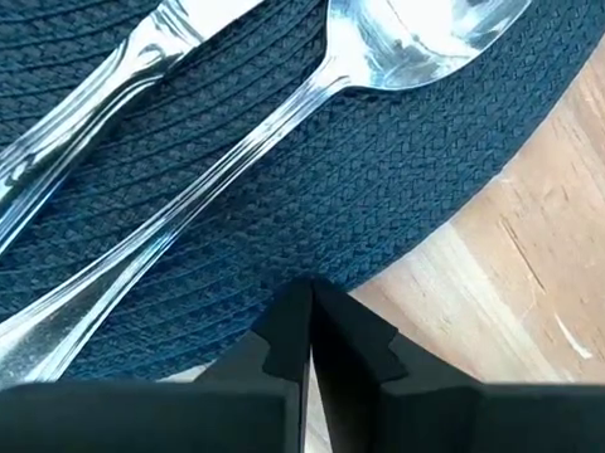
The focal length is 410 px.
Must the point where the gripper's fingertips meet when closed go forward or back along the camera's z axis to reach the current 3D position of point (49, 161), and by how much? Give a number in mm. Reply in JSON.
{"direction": "back", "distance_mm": 19}

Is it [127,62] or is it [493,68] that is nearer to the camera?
[127,62]

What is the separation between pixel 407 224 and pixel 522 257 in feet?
0.146

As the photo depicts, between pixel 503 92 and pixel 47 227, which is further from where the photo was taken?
pixel 503 92

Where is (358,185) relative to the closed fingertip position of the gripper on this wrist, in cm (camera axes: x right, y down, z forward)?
(1.2, -2.9, 0.0)

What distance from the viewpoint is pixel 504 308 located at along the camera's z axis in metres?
0.135

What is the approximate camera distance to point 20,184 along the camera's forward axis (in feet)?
0.295

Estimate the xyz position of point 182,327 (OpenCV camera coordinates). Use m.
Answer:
(-0.032, 0.027, 0.106)

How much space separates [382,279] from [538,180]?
57 mm

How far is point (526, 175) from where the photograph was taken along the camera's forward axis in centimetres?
12.7

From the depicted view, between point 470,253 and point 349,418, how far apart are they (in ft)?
0.238

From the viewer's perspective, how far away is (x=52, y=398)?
0.106 feet

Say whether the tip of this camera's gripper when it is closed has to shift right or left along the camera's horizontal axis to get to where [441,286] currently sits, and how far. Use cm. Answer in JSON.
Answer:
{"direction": "right", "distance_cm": 3.9}

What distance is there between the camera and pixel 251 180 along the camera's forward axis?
103mm

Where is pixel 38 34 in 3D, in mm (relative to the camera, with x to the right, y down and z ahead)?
(-59, -43, 87)

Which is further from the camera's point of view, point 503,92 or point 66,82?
point 503,92

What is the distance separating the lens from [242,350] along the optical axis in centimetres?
6.5

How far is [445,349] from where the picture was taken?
0.132 metres

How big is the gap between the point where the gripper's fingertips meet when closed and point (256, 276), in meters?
0.016

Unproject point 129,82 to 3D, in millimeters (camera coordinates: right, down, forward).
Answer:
(-40, -33, 92)

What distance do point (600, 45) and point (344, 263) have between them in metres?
0.099

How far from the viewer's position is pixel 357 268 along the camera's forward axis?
11.4cm

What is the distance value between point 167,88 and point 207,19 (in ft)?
0.060

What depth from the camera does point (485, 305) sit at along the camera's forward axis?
5.24 inches
